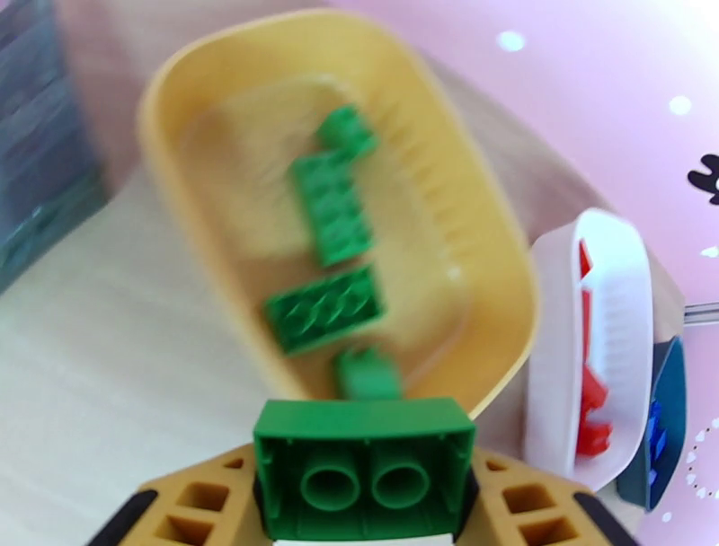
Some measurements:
The direct distance between the green brick at pixel 364,449 and the spot at pixel 225,346 works out to 146 millimetres.
The estimated depth of the spot at pixel 279,184 from the camera is 221 millimetres.
Seen from the camera, the spot at pixel 225,346 lies further off than the green brick at pixel 364,449 by about 124 millimetres.
The estimated depth of the spot at pixel 279,512 from the camera is 73 millimetres.
The z-distance from the camera to the spot at pixel 178,190 is 140 millimetres.
The spot at pixel 604,445 lies at a distance from the spot at pixel 279,184 of about 365 millimetres.
As the crow flies, the spot at pixel 279,512 to the spot at pixel 77,418 is 172 millimetres.
Looking at the spot at pixel 190,412 and the spot at pixel 604,445, the one further back is the spot at pixel 604,445.
